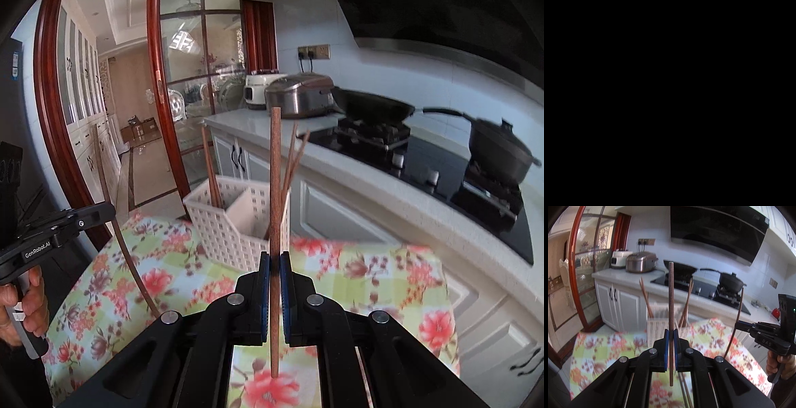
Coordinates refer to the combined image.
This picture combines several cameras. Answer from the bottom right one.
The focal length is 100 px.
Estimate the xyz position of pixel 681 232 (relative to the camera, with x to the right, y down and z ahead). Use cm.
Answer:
(9.7, -72.4, 73.5)

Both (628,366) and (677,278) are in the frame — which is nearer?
(628,366)

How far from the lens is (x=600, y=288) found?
0.821 metres

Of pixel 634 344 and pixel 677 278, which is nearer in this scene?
pixel 634 344

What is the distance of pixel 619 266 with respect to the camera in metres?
0.930

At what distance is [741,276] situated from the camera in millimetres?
861

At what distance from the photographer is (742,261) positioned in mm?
727

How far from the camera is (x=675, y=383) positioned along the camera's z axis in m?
0.230

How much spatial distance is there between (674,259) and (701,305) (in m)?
0.742

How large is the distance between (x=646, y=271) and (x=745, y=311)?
37.56 inches

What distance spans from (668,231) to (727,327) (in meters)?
1.149

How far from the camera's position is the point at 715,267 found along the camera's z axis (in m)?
0.926

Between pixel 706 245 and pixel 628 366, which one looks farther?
pixel 706 245

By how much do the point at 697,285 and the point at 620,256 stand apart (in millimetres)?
899

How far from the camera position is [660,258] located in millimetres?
1070

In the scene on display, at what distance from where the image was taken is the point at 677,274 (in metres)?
0.750

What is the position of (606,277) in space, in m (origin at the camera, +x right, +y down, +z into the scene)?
(-0.584, -0.264, 0.695)
